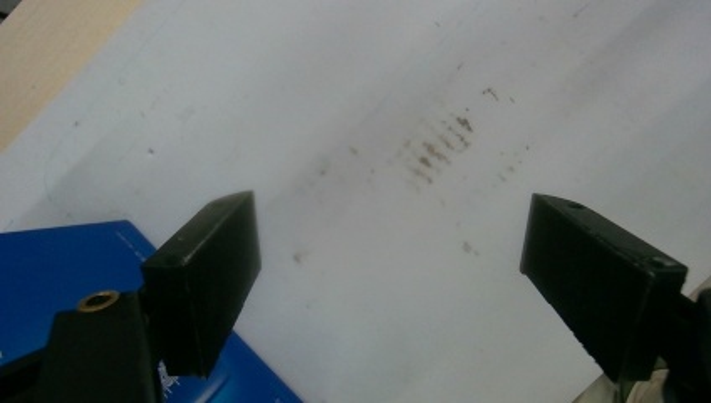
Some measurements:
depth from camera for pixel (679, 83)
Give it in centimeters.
29.8 centimeters
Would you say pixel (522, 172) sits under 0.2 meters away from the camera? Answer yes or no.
No
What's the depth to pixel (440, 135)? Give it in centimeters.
30.5 centimeters
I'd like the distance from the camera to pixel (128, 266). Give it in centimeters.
26.8 centimeters
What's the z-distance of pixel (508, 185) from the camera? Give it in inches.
12.0 inches
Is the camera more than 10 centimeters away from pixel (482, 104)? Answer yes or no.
Yes
